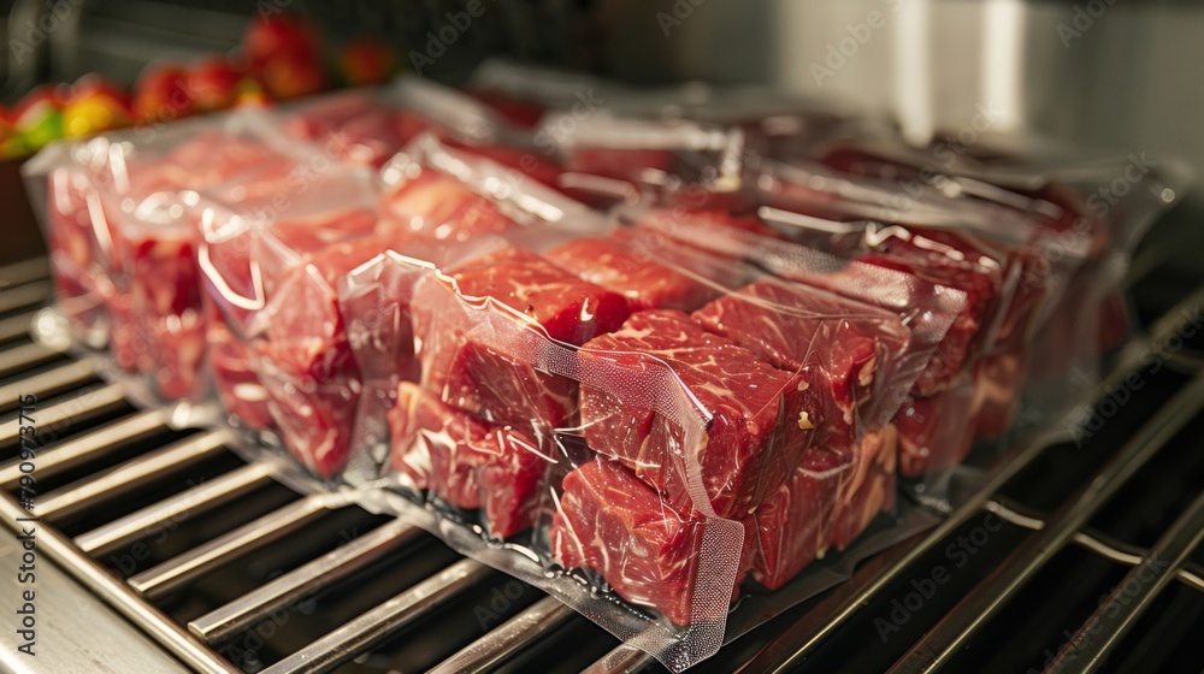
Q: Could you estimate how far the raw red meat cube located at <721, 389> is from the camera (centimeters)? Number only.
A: 39.0
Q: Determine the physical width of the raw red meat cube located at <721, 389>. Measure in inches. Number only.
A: 1.6
